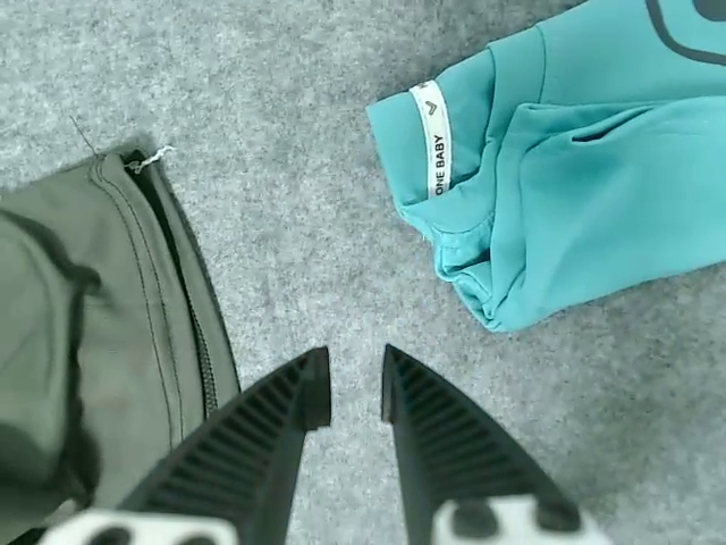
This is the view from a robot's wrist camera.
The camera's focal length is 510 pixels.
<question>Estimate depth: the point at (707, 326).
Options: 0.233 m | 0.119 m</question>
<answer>0.233 m</answer>
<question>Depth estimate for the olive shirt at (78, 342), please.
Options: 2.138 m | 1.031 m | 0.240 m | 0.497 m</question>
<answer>0.240 m</answer>
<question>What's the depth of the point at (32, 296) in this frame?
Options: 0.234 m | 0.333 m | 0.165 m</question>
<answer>0.234 m</answer>
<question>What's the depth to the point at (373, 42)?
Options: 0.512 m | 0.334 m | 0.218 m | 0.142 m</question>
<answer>0.218 m</answer>
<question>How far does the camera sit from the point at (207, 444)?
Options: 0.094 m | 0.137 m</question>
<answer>0.094 m</answer>
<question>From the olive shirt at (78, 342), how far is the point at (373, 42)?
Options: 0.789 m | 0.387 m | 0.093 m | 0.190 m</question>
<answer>0.190 m</answer>
